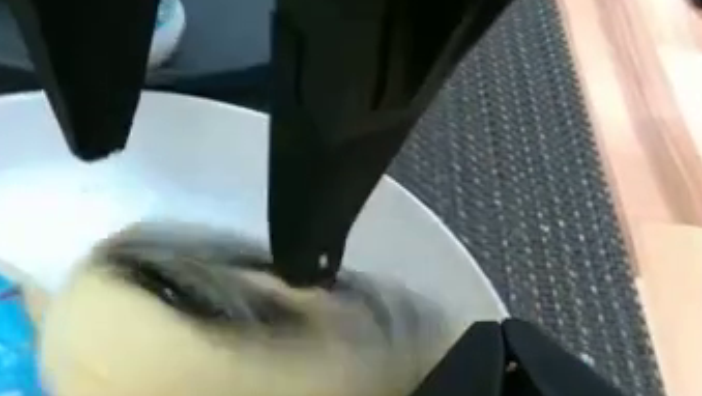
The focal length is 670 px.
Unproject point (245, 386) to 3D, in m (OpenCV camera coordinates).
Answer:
(-0.015, 0.027, 0.099)

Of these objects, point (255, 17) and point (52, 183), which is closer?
point (52, 183)

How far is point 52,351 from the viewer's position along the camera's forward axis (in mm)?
111

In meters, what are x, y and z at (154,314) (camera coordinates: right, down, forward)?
(-0.029, 0.018, 0.105)

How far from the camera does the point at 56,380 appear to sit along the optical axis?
11.0 cm

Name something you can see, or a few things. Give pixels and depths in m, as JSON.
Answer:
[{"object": "chocolate-brown donut", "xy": [201, 280], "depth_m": 0.111}]

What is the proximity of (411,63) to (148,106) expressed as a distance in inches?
4.51

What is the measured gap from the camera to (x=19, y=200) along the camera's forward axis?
189 millimetres

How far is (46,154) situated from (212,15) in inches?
3.46

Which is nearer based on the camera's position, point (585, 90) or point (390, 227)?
point (390, 227)

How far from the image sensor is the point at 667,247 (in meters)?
0.226

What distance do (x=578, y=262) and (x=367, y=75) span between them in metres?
0.143

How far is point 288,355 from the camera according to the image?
0.334ft

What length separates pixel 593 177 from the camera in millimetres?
243

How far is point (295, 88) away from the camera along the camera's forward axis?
102mm

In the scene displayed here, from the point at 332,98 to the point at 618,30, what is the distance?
0.259 m

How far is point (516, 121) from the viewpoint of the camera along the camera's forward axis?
0.257 metres

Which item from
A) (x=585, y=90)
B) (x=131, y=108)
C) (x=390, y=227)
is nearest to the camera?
(x=131, y=108)
